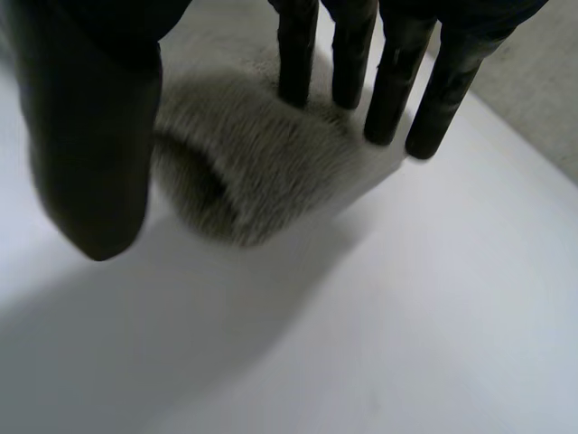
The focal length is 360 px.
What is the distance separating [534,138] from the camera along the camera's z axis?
57.9 cm

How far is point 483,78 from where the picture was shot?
589 millimetres

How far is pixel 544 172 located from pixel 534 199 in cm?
12.4

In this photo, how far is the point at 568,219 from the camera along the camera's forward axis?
453 millimetres

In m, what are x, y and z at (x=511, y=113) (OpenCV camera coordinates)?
(0.374, -0.167, 0.584)

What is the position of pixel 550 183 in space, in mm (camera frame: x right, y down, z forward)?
(381, -43, 507)

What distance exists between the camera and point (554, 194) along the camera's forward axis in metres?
0.488

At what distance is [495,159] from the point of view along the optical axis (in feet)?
1.516

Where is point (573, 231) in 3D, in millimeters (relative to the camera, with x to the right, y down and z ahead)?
(355, 22, 434)

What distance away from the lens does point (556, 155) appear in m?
0.568

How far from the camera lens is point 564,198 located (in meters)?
0.498

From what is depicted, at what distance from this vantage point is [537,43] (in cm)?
53.3

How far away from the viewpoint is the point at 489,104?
59.9 cm
